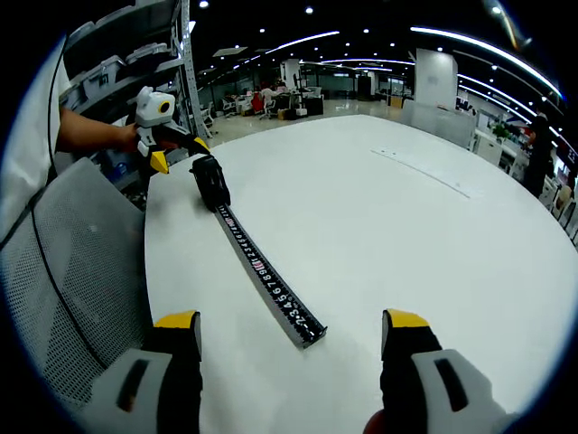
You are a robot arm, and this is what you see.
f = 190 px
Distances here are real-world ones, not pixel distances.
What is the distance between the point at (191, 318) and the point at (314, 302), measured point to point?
The distance is about 125 mm.
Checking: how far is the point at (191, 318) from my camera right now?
That's 91 mm.
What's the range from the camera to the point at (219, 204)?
It's about 306 mm away.
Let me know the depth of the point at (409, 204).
It's roughly 289 mm from the lens.
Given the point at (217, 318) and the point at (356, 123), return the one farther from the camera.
The point at (356, 123) lies farther out.
